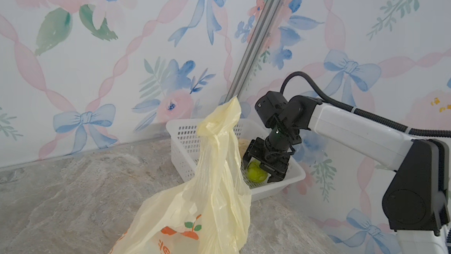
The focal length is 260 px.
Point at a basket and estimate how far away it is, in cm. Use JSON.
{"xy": [182, 127], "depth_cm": 69.9}
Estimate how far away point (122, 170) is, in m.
0.626
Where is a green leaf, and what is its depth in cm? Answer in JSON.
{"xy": [54, 30], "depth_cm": 46.0}
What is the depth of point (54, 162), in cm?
57.1
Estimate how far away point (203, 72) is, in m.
0.773
